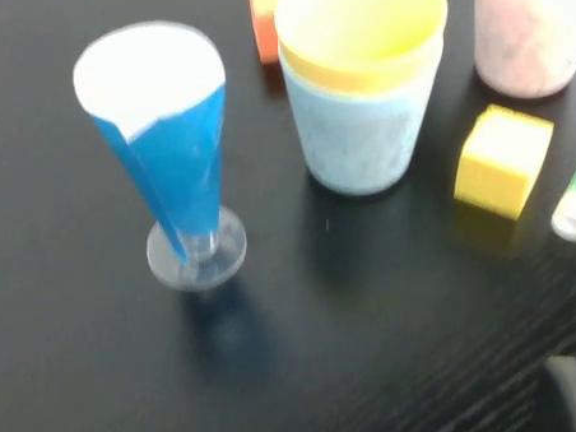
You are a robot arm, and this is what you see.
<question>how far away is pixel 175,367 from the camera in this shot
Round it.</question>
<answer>36 centimetres</answer>
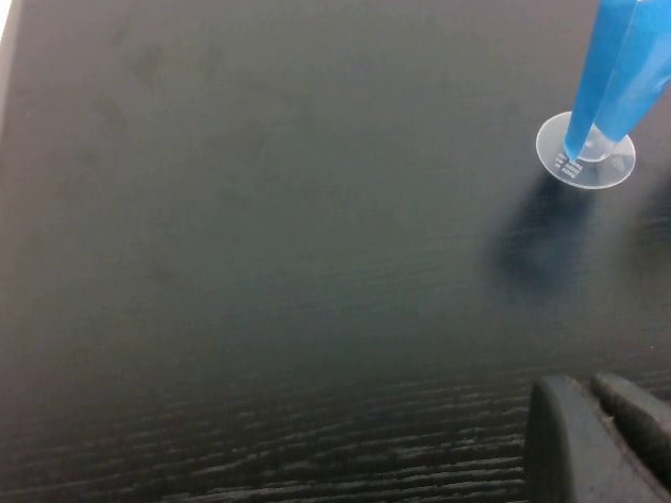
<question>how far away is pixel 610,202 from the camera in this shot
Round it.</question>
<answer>34 centimetres</answer>
